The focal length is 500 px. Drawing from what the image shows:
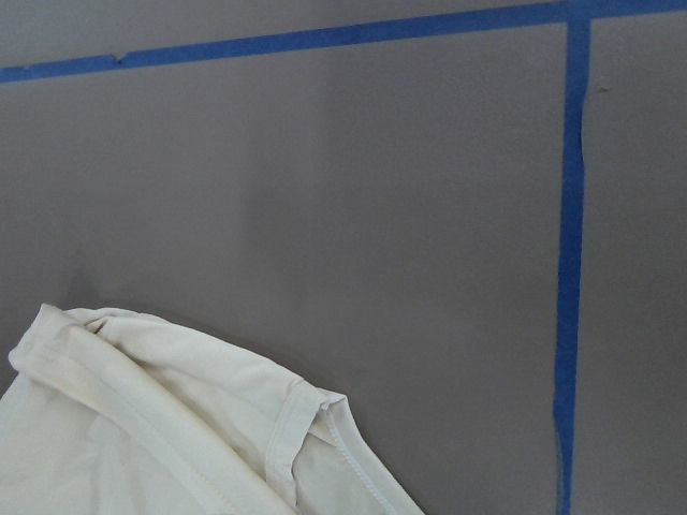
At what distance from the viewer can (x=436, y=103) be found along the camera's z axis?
0.252 meters

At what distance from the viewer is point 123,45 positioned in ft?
0.995

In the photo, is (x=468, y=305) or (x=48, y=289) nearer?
(x=468, y=305)

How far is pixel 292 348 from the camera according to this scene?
0.283m

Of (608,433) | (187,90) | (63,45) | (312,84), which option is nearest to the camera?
(608,433)

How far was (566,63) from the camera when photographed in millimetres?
234

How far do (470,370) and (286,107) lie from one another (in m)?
0.172

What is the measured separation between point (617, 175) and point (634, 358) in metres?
0.085

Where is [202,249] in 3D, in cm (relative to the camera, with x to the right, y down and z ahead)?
(-8.5, -0.4, 29.5)

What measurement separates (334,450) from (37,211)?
0.806 ft

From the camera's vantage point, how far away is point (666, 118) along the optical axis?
222 millimetres

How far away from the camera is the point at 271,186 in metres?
0.280

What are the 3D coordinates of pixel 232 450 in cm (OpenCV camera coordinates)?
(-6.4, 11.0, 28.2)

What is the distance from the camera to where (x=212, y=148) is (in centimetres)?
29.0

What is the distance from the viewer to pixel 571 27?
23.2 centimetres

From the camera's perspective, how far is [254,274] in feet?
0.939

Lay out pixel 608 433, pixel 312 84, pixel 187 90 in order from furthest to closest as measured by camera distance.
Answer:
pixel 187 90 → pixel 312 84 → pixel 608 433

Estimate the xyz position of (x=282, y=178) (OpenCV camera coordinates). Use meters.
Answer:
(-0.035, -0.043, 0.278)

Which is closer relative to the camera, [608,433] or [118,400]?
[608,433]

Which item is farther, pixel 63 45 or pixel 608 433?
pixel 63 45

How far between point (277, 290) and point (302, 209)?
0.048m

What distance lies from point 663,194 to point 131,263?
29.2cm

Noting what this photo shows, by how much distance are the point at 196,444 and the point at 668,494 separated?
0.790 feet
